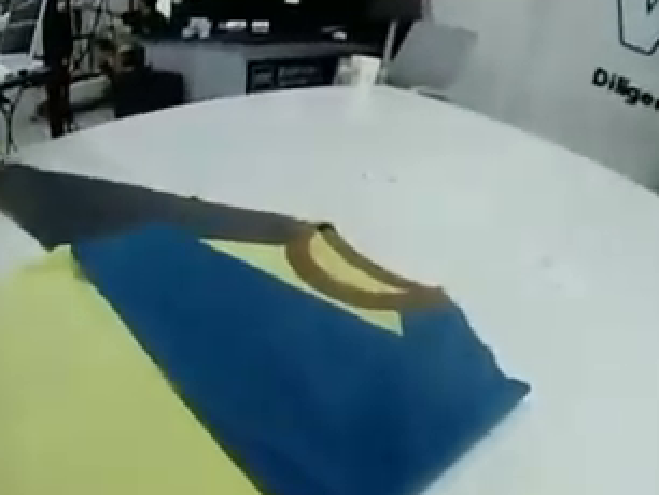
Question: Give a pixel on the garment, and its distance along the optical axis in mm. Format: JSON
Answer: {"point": [48, 461], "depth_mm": 184}

